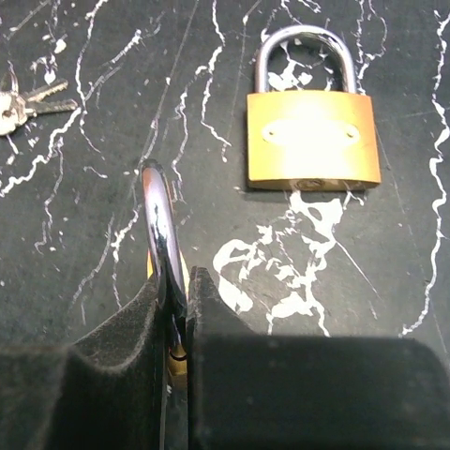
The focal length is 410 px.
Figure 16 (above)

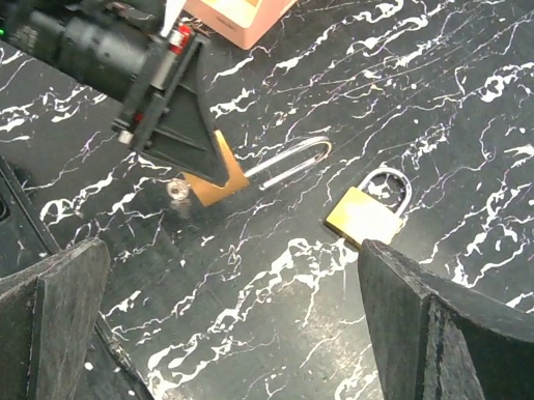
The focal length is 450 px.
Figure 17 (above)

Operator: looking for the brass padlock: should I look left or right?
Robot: right
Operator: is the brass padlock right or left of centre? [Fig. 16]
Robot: right
